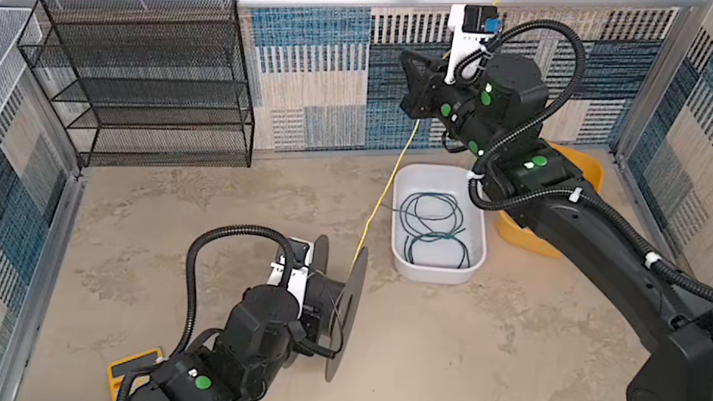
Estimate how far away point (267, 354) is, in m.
0.58
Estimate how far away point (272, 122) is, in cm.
121.6
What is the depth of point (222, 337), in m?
0.58
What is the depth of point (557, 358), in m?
0.94
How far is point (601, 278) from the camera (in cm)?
55.3
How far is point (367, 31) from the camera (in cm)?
106.6
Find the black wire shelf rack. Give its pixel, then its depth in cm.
(134, 81), 112.3 cm
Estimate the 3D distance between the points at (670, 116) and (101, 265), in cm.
112.5
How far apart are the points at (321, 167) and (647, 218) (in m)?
0.68
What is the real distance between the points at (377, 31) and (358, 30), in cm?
3.5
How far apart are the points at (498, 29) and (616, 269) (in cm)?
29.4
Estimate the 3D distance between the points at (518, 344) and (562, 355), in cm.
7.1
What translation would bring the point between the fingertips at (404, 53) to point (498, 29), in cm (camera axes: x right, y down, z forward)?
8.9, 0.6, -12.3
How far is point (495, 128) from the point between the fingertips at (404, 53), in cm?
20.5
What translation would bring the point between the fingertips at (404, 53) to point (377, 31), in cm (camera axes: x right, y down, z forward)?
-1.1, -12.0, 29.4
